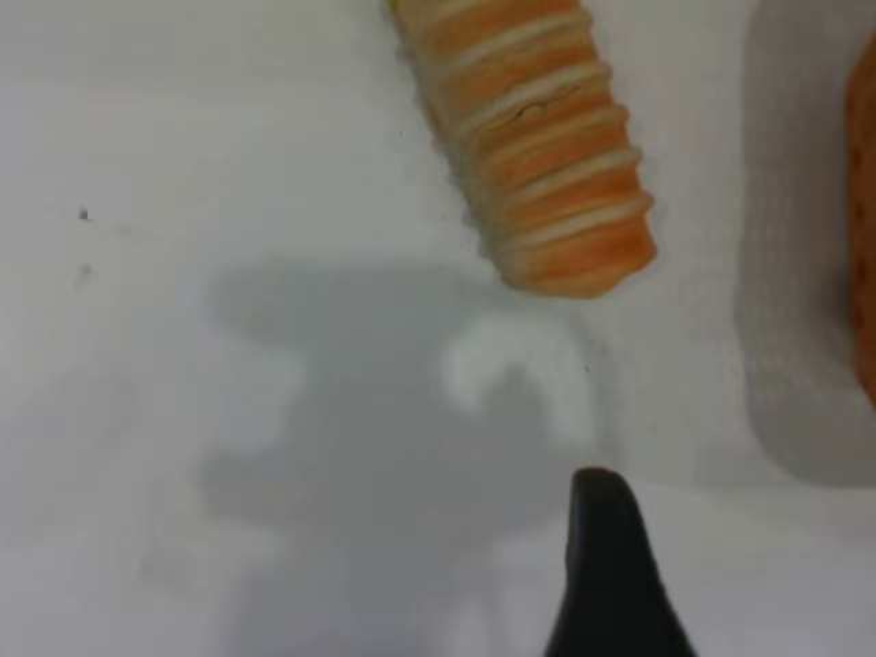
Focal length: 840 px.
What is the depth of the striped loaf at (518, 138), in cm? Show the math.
Real size ≈ 5.6 cm
Edges: (452, 164), (613, 102)
Apparent size = sqrt((613 - 452)^2 + (164 - 102)^2) = 173 px
Depth = focal length * real size / apparent size = 840 * 5.6 / 173 = 27.2 cm
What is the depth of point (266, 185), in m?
0.301
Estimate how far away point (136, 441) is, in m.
0.291
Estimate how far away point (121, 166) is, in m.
0.294
